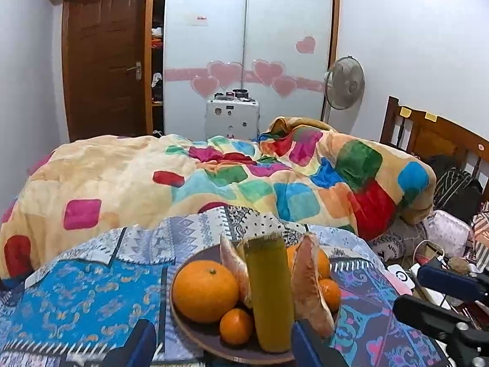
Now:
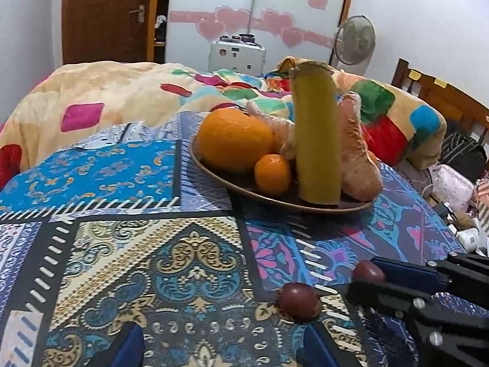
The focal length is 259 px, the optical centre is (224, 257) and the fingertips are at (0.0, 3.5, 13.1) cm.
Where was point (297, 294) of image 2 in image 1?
out of view
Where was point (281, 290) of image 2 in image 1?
out of view
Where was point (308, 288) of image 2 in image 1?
out of view
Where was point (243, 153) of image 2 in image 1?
[210, 312]
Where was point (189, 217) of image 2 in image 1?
[171, 364]
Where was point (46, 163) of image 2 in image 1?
[54, 288]
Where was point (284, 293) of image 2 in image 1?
out of view
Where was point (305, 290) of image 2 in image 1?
out of view
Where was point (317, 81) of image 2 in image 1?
[267, 255]
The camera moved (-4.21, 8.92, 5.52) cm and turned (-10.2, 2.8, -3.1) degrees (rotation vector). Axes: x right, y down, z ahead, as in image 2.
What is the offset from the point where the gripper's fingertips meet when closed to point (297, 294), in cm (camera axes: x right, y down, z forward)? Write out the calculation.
In image 1: out of view, so can't triangulate
Depth by eye ≈ 13.5 cm
Right of the camera = (x - centre x) · depth / focal length = (297 - 224) · 13.5 / 259 = 3.8 cm
Down from the camera = (y - centre y) · depth / focal length = (294 - 257) · 13.5 / 259 = 1.9 cm
From the fingertips = (right, down, depth) - fingertips = (3.8, 1.9, 13.5) - (0.0, 3.5, 13.1) = (3.8, -1.6, 0.4) cm
Between the fingers? maybe
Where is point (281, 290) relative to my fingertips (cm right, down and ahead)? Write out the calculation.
In image 1: out of view, so can't triangulate
Depth by eye ≈ 14.1 cm
Right of the camera = (x - centre x) · depth / focal length = (281 - 224) · 14.1 / 259 = 3.1 cm
Down from the camera = (y - centre y) · depth / focal length = (290 - 257) · 14.1 / 259 = 1.8 cm
From the fingertips = (right, down, depth) - fingertips = (3.1, 1.8, 14.1) - (0.0, 3.5, 13.1) = (3.1, -1.7, 1.0) cm
Between the fingers? maybe
